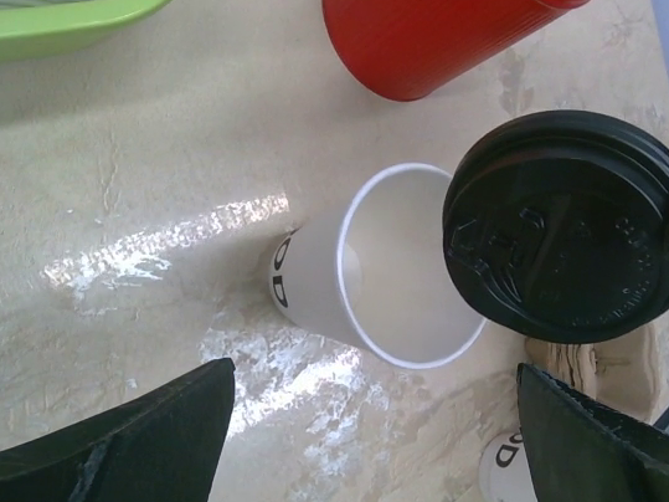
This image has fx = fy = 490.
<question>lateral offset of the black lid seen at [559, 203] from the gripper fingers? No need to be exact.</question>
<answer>About 6 cm right.</answer>
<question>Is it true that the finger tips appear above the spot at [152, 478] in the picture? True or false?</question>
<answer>True.</answer>
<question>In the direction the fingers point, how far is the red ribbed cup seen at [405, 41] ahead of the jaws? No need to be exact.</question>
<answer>Looks like 21 cm.</answer>
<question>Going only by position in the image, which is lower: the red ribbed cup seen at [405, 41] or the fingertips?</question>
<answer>In the image, the fingertips appear lower than the red ribbed cup seen at [405, 41].</answer>
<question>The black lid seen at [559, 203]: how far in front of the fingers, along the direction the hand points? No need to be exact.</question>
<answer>Approximately 4 cm.</answer>
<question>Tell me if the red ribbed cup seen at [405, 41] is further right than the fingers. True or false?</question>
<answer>True</answer>
